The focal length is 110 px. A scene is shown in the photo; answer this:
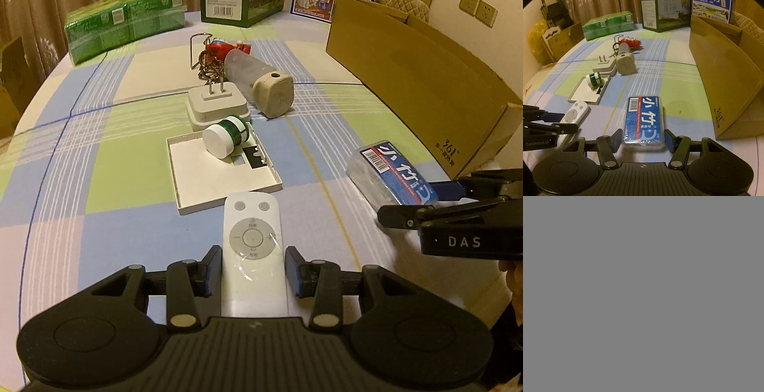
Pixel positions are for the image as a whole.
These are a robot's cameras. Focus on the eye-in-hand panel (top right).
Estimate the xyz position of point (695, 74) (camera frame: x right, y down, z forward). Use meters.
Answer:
(0.129, -0.075, 0.255)

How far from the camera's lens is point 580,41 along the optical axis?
994 mm

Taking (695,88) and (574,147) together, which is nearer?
(574,147)

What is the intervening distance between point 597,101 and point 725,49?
246mm

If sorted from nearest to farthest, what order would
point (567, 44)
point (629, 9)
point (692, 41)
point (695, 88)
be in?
point (695, 88), point (692, 41), point (567, 44), point (629, 9)

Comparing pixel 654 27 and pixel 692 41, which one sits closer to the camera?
pixel 692 41

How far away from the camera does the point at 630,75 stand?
267 millimetres

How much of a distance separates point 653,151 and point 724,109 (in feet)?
0.401

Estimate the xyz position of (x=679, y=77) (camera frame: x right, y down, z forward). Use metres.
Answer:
(0.083, -0.062, 0.250)

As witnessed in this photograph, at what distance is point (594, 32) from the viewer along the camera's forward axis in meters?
0.452

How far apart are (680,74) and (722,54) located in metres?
0.136

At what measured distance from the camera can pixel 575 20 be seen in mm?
1219

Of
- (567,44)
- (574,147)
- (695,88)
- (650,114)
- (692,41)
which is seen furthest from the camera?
(567,44)

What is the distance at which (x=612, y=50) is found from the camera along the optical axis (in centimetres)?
37.1

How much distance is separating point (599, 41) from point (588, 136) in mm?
478

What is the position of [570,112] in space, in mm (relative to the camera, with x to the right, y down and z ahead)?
(-148, 15, 192)

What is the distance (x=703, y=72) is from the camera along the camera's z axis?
223 mm

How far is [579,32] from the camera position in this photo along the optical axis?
920 mm

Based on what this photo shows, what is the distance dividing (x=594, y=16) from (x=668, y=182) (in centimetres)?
190.2

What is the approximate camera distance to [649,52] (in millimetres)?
333

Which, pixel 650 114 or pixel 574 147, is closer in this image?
pixel 574 147

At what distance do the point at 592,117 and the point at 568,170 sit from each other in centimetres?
16.8

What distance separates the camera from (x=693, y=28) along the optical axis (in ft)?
0.853
